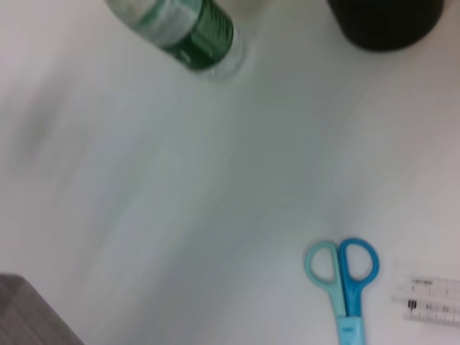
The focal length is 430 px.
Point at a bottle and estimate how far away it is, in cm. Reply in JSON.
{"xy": [379, 25], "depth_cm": 29.8}
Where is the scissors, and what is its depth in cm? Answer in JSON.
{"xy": [343, 290], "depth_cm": 31.7}
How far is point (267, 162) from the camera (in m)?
0.366
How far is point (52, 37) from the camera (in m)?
0.521
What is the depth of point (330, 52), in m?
0.360
